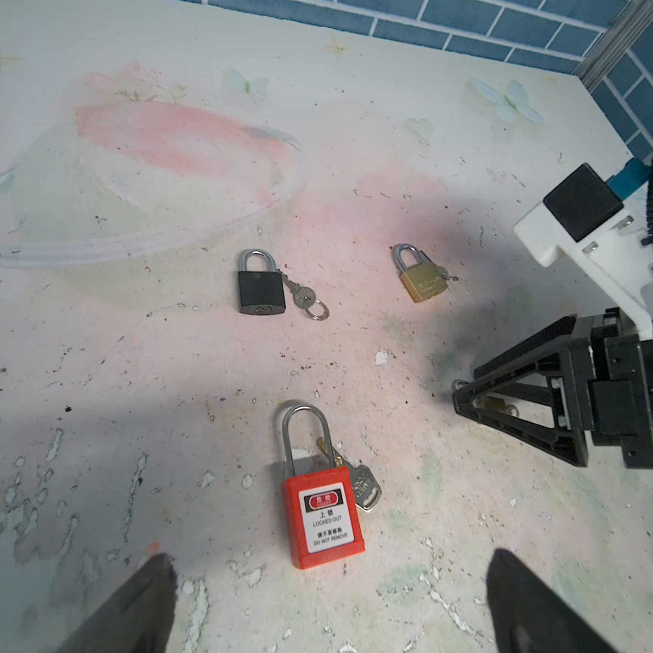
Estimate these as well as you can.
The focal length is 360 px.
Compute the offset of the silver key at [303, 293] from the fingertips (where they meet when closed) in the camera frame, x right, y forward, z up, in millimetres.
(-18, 187, 96)

